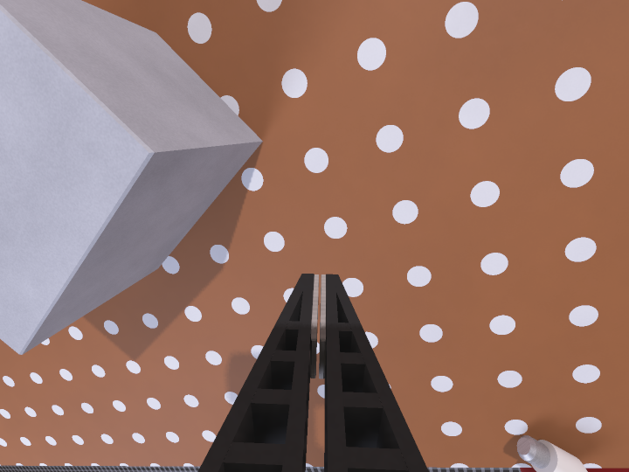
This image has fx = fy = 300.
**Question:** Would the jaws have to travel up or down in the wrist-cam image to be aimed directly at the plug at pixel [547, 456]?
**Answer:** down

**Question:** Identify whether the plug at pixel [547, 456] is left or right of the gripper in the image.
**Answer:** right

**Question:** Is the box at pixel [97, 160] less than 4 centimetres from the gripper's fingertips?
**Answer:** no

**Question:** Are my finger tips less than 20 centimetres off from the spot at pixel [425, 126]?
**Answer:** yes

**Question:** How far does the hand have to reach forward to get level with the plug at pixel [547, 456], in centimetres? Roughly is fine. Spell it out.
**Answer:** three centimetres

**Question:** Distance, please: fingertips to the spot at pixel [450, 434]. Report lengths in centimetres. Roughly is fine. Spell it out.
**Answer:** nineteen centimetres

